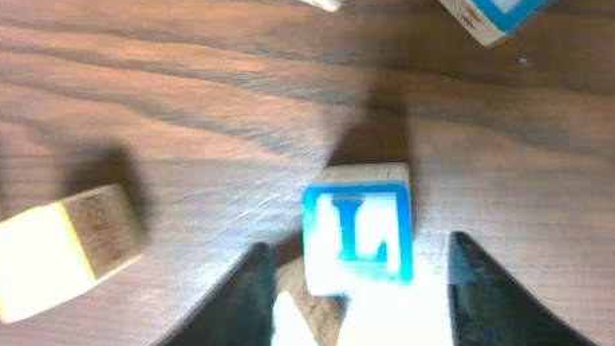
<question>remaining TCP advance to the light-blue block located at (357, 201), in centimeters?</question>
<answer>3</answer>
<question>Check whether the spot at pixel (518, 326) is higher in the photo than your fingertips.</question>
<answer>no</answer>
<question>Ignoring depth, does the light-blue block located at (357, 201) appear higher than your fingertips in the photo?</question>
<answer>yes</answer>
